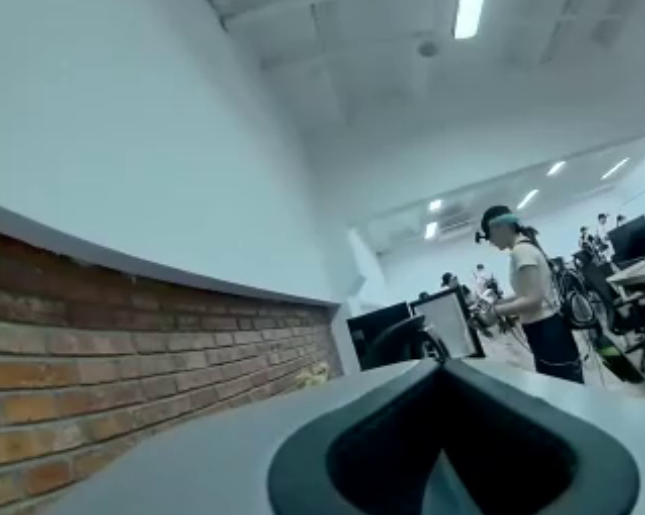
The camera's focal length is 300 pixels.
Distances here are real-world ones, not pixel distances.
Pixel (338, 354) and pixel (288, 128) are 6 ft apart.
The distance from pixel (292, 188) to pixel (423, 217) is 8 ft.
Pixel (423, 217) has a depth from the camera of 13 ft.
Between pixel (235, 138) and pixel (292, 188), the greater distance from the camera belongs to pixel (292, 188).
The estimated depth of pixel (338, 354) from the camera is 8 ft.
